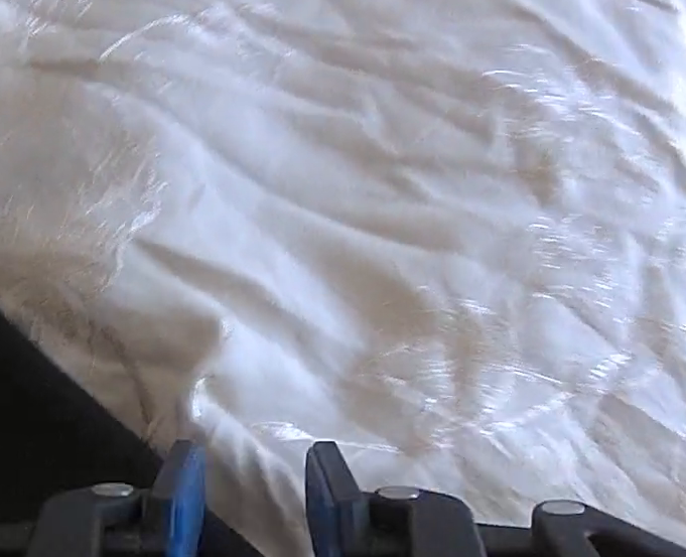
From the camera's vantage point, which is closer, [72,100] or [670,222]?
[72,100]

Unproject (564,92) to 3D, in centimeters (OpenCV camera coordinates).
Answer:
(9.7, -8.0, 31.0)

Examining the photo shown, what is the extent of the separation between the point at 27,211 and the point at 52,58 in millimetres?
71

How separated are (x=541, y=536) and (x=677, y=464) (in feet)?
0.53

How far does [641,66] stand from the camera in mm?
337

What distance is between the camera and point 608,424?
8.94 inches

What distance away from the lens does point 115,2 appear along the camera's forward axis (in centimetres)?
27.9

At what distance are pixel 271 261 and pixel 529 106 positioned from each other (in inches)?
5.40

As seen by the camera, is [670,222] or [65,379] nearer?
[65,379]

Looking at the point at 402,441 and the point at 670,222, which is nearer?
the point at 402,441

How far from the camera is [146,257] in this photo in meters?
0.22

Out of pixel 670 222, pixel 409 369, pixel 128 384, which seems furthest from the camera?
pixel 670 222

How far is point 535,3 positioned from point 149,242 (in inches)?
9.11

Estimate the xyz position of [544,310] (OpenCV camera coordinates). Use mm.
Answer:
(67, 11, 245)

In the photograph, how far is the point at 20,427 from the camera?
0.589 ft

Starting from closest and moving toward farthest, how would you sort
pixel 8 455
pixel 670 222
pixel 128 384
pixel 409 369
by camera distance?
1. pixel 8 455
2. pixel 128 384
3. pixel 409 369
4. pixel 670 222

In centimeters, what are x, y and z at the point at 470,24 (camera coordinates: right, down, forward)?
(5.9, -11.3, 32.0)

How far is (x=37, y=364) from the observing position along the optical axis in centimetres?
19.0

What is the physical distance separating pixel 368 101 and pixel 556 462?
15.0 cm

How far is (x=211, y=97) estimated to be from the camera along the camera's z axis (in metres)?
0.26

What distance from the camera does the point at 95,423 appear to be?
0.19 metres

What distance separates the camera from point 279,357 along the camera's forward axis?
212 millimetres

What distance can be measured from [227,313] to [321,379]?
0.03 meters
